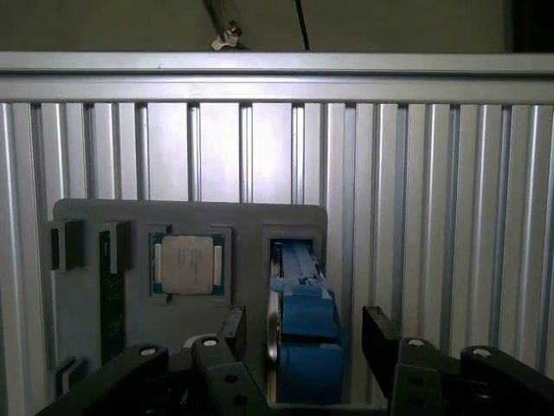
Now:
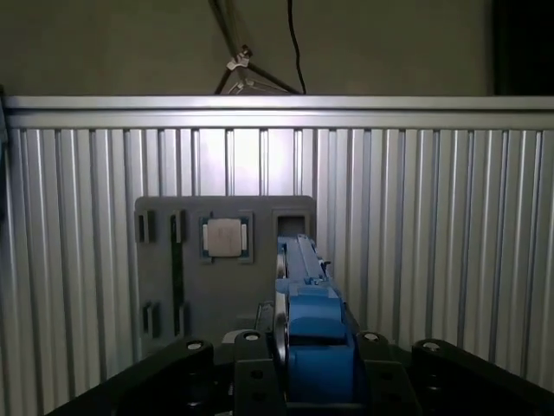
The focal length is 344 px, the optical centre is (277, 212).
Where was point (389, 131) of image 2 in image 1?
[432, 107]
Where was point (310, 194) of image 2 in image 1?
[317, 202]
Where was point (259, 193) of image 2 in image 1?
[239, 200]
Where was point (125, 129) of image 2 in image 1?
[34, 103]
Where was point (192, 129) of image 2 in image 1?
[137, 104]
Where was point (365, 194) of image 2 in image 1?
[396, 201]
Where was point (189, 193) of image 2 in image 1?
[133, 200]
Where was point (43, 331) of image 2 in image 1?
out of view
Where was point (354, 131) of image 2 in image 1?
[382, 107]
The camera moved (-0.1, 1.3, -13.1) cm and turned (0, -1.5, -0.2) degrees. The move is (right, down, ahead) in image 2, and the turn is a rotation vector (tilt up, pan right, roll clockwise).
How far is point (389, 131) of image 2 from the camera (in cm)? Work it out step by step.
In image 1: (432, 107)
Lens distortion: small
Without the rotation = (432, 107) rotated by (0, 1.5, 0.2) degrees = (443, 106)
Parallax in x = 443 - 389 = 54 px
Pixels from centre = 443 - 277 = 166 px
Depth = (focal length · move right - pixels from centre · move ahead) / parallax = (344 · (-0.1) - 166 · (-13.1)) / 54 = (-34.4 - (-2174.6)) / 54 = 2140.2 / 54 = 39.6 cm
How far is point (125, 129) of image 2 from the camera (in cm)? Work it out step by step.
In image 1: (34, 103)
Lens distortion: small
Without the rotation = (34, 103) rotated by (0, 1.5, 0.2) degrees = (48, 104)
Parallax in x = 48 - 125 = -77 px
Pixels from centre = 48 - 277 = -229 px
Depth = (focal length · move right - pixels from centre · move ahead) / parallax = (344 · (-0.1) - (-229) · (-13.1)) / (-77) = (-34.4 - 2999.9) / (-77) = -3034.3 / (-77) = 39.4 cm
